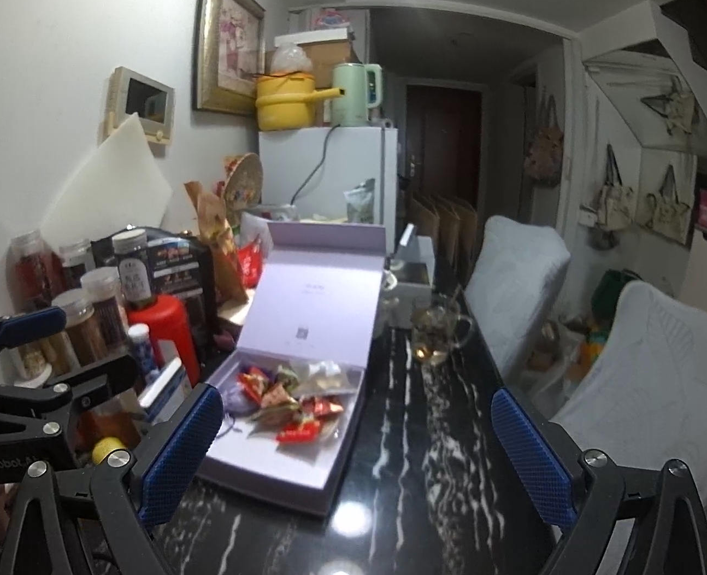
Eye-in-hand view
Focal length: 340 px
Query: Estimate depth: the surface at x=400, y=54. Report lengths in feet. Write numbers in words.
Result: eight feet
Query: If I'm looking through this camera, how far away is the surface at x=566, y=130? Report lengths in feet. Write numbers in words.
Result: five feet
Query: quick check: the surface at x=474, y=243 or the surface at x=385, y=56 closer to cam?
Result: the surface at x=474, y=243
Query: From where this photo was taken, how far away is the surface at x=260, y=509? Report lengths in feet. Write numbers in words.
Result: one foot
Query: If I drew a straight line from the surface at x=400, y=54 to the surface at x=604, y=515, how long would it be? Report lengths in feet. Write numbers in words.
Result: eleven feet
